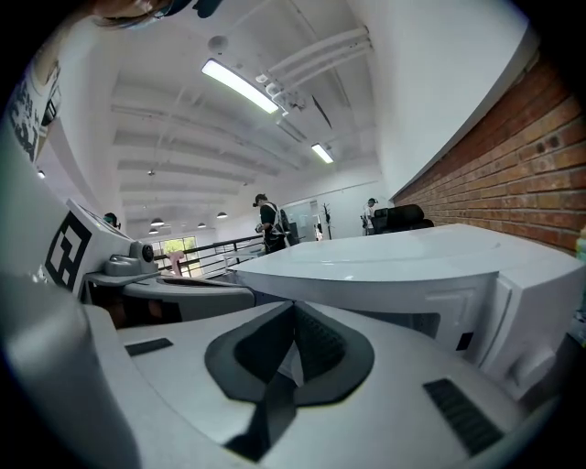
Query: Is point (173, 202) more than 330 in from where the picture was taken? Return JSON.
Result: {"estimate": false}
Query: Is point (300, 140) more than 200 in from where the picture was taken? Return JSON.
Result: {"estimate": false}
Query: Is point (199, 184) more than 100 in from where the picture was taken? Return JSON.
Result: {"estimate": true}
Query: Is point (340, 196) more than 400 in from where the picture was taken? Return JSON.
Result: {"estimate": false}
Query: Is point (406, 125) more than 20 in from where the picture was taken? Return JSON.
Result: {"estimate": true}
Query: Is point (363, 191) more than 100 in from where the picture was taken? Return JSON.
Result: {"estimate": true}
